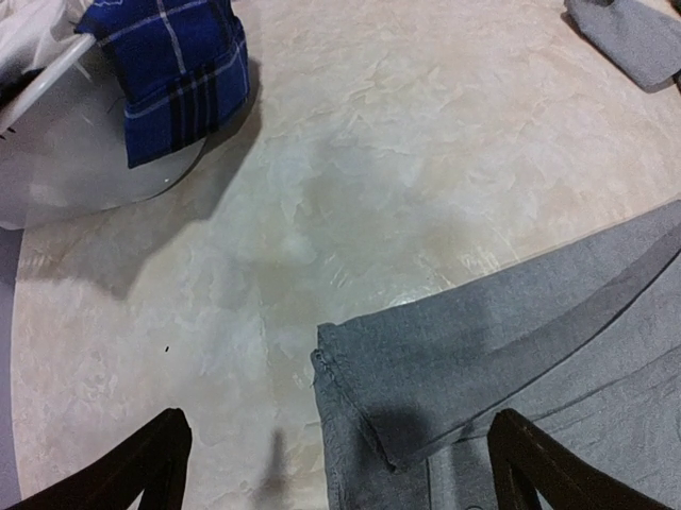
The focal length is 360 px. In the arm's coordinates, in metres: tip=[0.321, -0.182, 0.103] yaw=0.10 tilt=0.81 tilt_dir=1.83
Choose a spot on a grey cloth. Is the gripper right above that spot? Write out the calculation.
Grey cloth: pixel (566, 337)
Going straight down, the gripper lands at: (366, 410)
Error right in the image ≈ 0.116 m
Error up in the image ≈ 0.032 m
Image right, in the arm's axes = (cos(yaw), sin(yaw)) = (cos(0.10), sin(0.10)) = (0.995, 0.100)
Image up, in the arm's axes = (-sin(yaw), cos(yaw)) = (-0.100, 0.995)
Move = error right * image right + error up * image up = 0.116 * (0.995, 0.100) + 0.032 * (-0.100, 0.995) = (0.112, 0.043) m
Goal = tip + move = (0.321, -0.182) + (0.112, 0.043) = (0.433, -0.139) m
Length of the move = sqrt(0.112^2 + 0.043^2) = 0.120 m
Lined up (within 0.02 m)? 0.120 >= 0.02, so no
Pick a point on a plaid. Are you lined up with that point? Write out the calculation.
Plaid: pixel (176, 52)
Going straight down, the gripper lands at: (366, 410)
Error right in the image ≈ -0.088 m
Error up in the image ≈ 0.170 m
Image right, in the arm's axes = (cos(yaw), sin(yaw)) = (cos(0.10), sin(0.10)) = (0.995, 0.100)
Image up, in the arm's axes = (-sin(yaw), cos(yaw)) = (-0.100, 0.995)
Move = error right * image right + error up * image up = -0.088 * (0.995, 0.100) + 0.170 * (-0.100, 0.995) = (-0.105, 0.160) m
Goal = tip + move = (0.321, -0.182) + (-0.105, 0.160) = (0.216, -0.022) m
Length of the move = sqrt((-0.105)^2 + 0.160^2) = 0.191 m
Lined up (within 0.02 m)? 0.191 >= 0.02, so no
